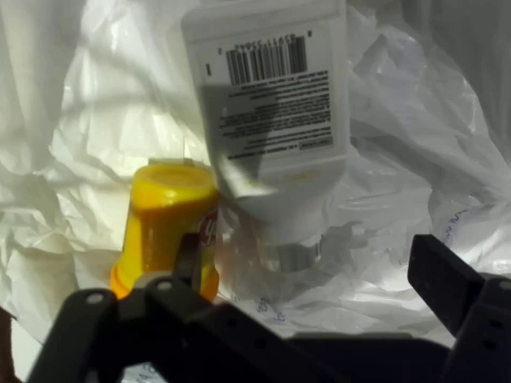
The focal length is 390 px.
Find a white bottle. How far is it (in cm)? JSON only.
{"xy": [265, 46], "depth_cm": 13.0}
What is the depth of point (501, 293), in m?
0.110
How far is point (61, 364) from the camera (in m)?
0.084
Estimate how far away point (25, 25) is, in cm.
15.6
